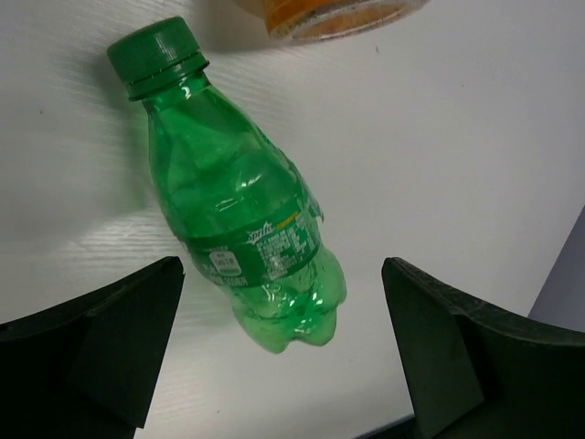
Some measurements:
Is the green bottle on the gripper's right or left side?
=> Left.
What forward advance puts the fingertips level with the green bottle? Measure in centimetres.
=> 0.7 cm.
